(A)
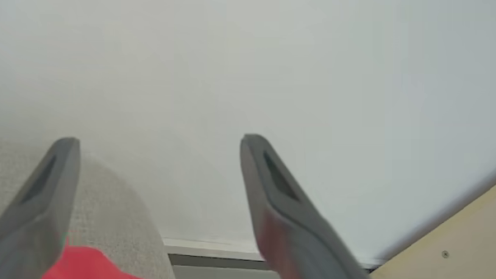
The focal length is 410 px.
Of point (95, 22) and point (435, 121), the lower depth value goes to point (95, 22).
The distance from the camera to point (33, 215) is 7.5 cm.
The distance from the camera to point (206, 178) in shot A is 53.0 cm.
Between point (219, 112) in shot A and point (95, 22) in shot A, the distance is 17.5 cm.
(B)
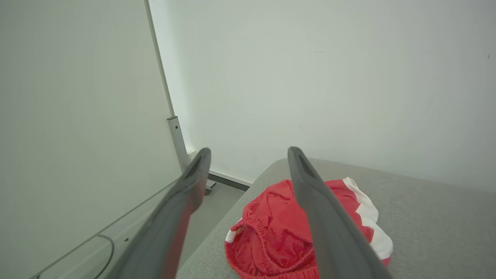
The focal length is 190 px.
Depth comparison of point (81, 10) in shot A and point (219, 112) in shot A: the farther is point (219, 112) in shot A.
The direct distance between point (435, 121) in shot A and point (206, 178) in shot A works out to 32.2 cm.
